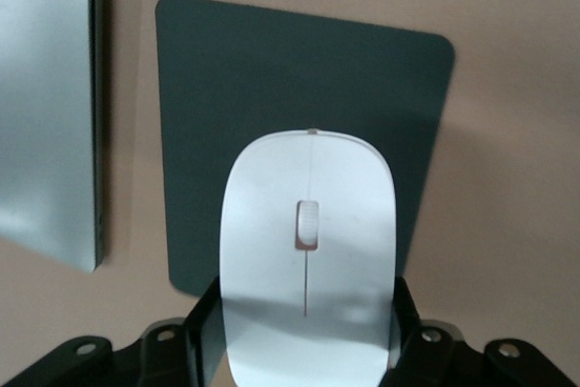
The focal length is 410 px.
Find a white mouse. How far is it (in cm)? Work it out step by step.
Pixel: (308, 243)
Edges: (220, 267), (394, 267)
Size in the image = 394 − 220 = 174 px
Real size ≈ 6.0 cm
Depth = focal length × real size ÷ size in the image = 410 × 6.0 ÷ 174 = 14.1 cm
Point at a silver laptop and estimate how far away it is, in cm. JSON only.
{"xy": [47, 4], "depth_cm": 22.8}
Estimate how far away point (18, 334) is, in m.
0.378
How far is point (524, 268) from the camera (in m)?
0.226
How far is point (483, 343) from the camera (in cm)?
25.1
